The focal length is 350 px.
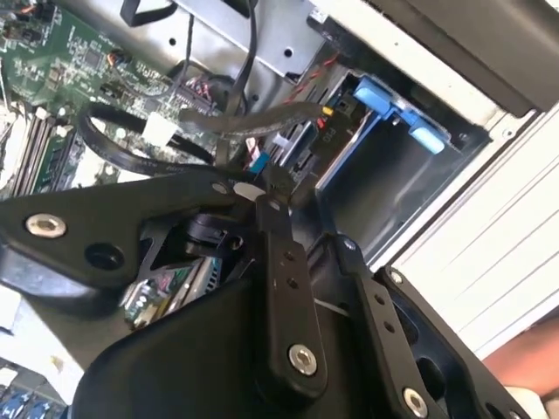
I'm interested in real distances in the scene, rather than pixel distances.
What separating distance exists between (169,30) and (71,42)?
3.19 inches

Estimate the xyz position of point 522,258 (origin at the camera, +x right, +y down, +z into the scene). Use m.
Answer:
(0.259, 0.053, 0.363)

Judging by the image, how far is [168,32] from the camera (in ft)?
0.935

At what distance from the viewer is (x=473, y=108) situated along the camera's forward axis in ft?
0.460

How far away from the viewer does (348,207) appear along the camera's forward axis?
25.9 centimetres

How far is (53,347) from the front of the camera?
63mm

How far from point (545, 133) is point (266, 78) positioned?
254 millimetres

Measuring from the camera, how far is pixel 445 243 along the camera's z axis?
362 millimetres

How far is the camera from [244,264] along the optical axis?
104 mm

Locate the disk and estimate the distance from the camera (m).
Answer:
(165, 291), 0.295 m

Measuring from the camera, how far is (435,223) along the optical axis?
35.4cm

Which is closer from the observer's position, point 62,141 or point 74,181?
point 62,141

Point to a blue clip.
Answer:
[393, 105]

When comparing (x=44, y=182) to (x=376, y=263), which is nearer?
(x=376, y=263)

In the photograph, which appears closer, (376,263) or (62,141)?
(376,263)

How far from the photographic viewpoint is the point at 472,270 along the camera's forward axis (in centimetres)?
37.3

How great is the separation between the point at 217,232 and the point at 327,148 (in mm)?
84

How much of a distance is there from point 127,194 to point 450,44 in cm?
12.6

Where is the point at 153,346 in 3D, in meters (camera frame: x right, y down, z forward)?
(-0.022, 0.025, 0.061)
